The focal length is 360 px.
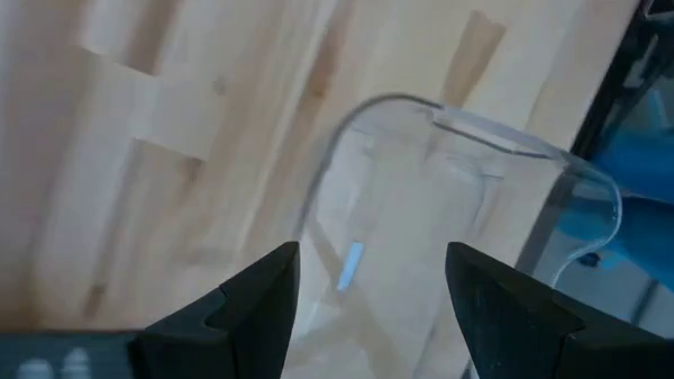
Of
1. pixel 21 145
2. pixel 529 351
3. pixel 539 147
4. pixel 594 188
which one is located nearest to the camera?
pixel 529 351

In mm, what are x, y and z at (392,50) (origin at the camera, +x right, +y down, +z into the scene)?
(40, -99, 260)

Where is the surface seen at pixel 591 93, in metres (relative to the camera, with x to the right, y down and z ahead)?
(0.216, -0.081, 0.302)

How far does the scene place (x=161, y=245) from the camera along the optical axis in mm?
254

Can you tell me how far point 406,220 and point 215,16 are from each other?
0.197 metres

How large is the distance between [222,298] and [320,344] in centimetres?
25.0

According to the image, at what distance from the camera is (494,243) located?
0.312 meters

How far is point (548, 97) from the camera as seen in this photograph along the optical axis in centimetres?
29.5

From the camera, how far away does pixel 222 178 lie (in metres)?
0.253

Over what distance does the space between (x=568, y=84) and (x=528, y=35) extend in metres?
0.057

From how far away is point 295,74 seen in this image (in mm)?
250

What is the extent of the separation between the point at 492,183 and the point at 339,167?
0.132 m

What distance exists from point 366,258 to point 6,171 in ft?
0.800

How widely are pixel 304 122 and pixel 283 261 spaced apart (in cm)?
18.0

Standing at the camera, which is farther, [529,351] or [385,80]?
[385,80]

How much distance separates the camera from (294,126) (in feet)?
0.842

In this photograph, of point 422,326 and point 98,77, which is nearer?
point 98,77

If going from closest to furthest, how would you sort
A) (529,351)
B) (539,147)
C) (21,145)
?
(529,351) → (21,145) → (539,147)

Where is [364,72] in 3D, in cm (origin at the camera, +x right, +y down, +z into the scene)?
(2.0, -8.3, 25.9)

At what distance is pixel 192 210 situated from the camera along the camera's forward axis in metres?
0.254

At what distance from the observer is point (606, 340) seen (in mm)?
53

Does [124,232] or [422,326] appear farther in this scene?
[422,326]

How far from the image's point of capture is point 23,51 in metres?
0.215
